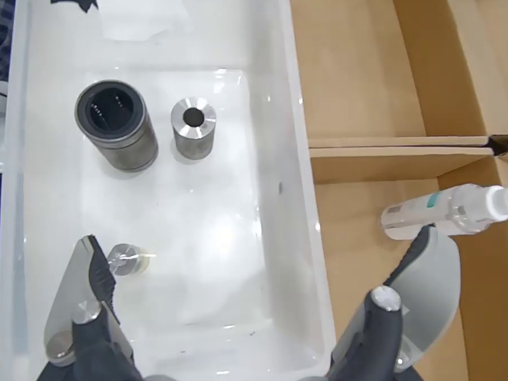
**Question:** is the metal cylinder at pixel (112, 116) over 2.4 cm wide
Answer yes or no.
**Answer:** yes

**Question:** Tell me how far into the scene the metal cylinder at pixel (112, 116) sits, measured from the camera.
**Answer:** approx. 9 in

